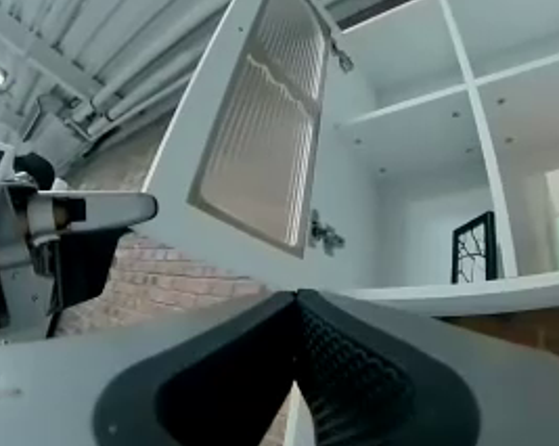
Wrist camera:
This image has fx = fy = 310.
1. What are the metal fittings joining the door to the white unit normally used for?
They are hinges, which allow a door to swing open and closed while remaining attached.
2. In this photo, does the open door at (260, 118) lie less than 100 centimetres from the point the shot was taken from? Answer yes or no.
Yes.
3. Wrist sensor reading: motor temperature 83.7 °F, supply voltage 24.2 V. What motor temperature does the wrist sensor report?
The wrist sensor reports a motor temperature of 83.7 °F.
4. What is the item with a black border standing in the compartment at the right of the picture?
A black-framed item with dark branching lines
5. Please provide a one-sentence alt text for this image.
A wrist-level view past dark gripper fingers shows a white cabinet with its ribbed-panel door open, near a brick wall.
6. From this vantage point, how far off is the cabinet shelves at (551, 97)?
39.8 centimetres.
